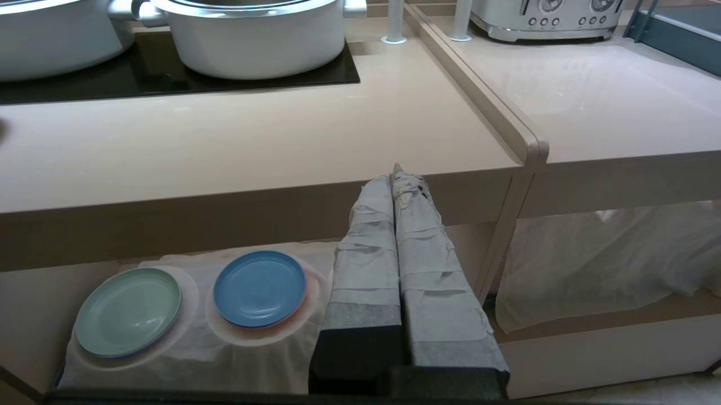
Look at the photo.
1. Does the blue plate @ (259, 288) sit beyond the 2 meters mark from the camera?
no
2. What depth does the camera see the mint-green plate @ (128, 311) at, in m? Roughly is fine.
0.74 meters
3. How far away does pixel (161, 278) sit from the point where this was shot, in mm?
783 millimeters
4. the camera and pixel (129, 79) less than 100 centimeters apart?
yes
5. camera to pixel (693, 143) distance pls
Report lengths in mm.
469 millimeters
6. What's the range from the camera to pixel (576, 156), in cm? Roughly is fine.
45 centimeters
